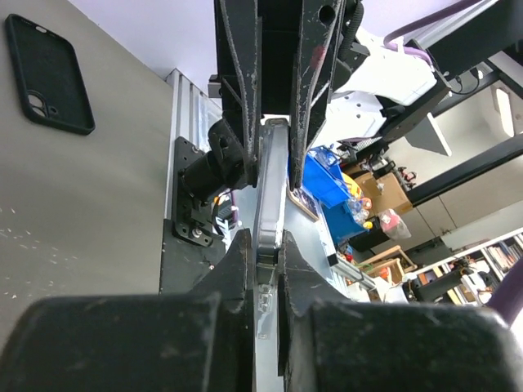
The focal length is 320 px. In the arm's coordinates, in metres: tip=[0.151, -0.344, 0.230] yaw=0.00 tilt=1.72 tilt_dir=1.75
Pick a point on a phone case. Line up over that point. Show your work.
Phone case: pixel (47, 75)
Spot straight below the gripper: (46, 374)
Error right in the image ≈ -0.171 m
Error up in the image ≈ 0.277 m
Image right, in the arm's axes = (cos(yaw), sin(yaw)) = (cos(0.00), sin(0.00)) = (1.000, 0.000)
Image up, in the arm's axes = (-sin(yaw), cos(yaw)) = (0.000, 1.000)
Move = error right * image right + error up * image up = -0.171 * (1.000, 0.000) + 0.277 * (0.000, 1.000) = (-0.171, 0.277) m
Goal = tip + move = (0.151, -0.344) + (-0.171, 0.277) = (-0.020, -0.067) m
Distance to move = sqrt((-0.171)^2 + 0.277^2) = 0.326 m
Lined up to begin with (within 0.02 m)? 0.326 >= 0.02, so no
